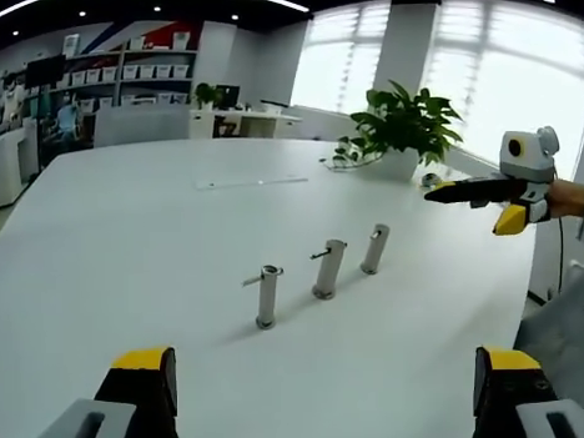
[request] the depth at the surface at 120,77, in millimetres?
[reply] 3450 mm
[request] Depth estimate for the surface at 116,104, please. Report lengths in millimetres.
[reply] 3625 mm
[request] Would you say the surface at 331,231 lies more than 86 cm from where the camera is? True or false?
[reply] false
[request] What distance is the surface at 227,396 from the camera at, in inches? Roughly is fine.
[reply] 6 in
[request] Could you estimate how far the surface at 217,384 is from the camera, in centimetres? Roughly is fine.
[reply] 17 cm
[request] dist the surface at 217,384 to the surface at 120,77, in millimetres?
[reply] 5184 mm
